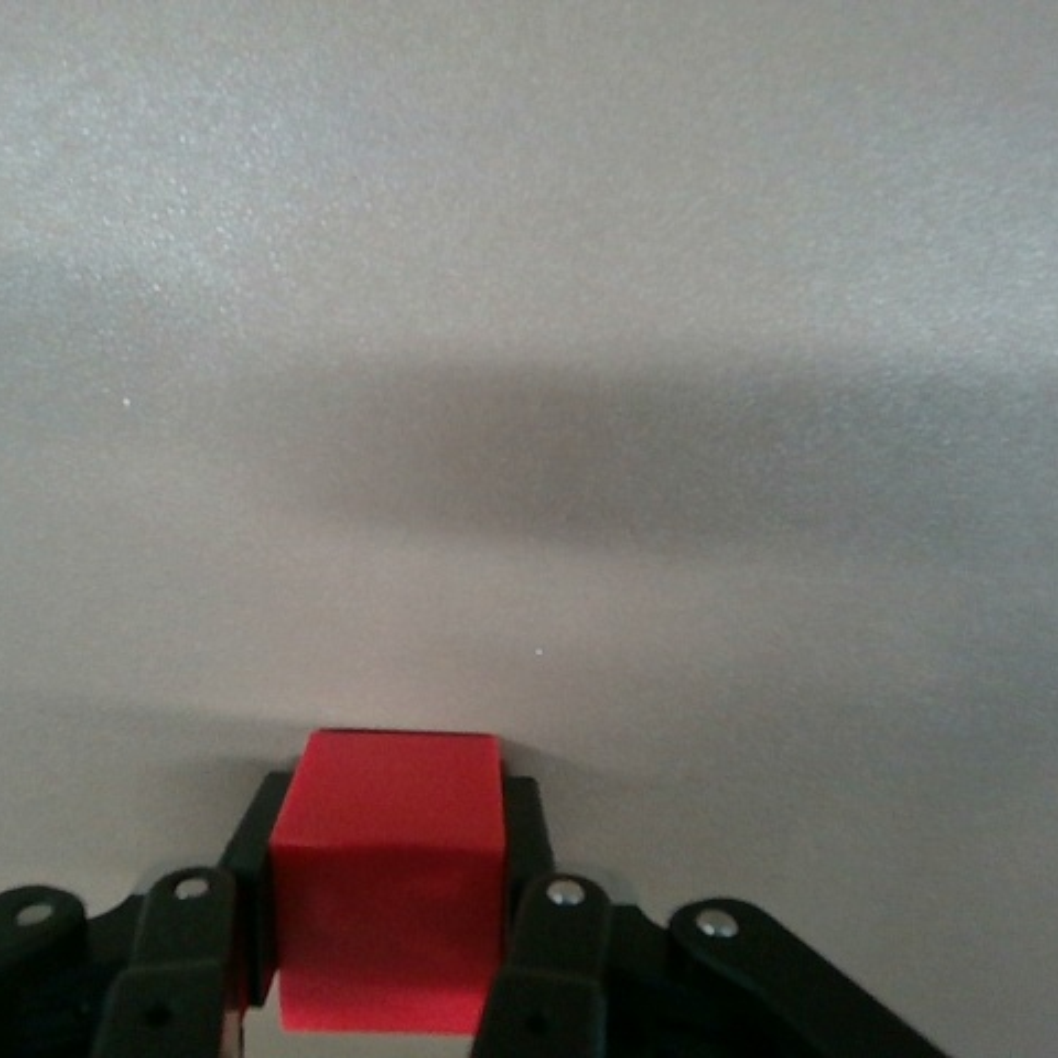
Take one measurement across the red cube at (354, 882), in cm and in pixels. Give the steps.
True size: about 3.5 cm
Edge pixels: (274, 882), (503, 882)
Size in the image = 503 - 274 = 229 px
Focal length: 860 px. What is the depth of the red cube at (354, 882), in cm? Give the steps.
Depth = focal length * true size / size in the image = 860 * 3.5 / 229 = 13.1 cm
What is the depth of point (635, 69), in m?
0.13
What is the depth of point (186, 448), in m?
0.14
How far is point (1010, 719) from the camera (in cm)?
15.2
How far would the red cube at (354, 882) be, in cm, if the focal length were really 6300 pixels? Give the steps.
Depth = focal length * true size / size in the image = 6300 * 3.5 / 229 = 96.3 cm
